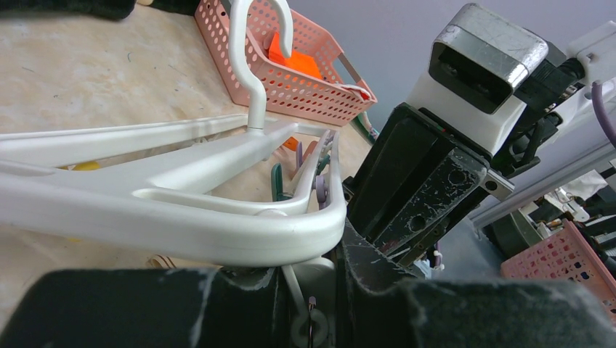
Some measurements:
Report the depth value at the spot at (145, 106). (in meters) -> 0.318 m
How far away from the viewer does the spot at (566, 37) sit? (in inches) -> 23.6 in
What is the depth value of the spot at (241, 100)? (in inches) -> 16.7 in
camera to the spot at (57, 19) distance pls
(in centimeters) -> 30.7 cm
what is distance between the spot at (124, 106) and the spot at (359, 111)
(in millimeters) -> 403 mm
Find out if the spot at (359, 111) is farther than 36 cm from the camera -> yes
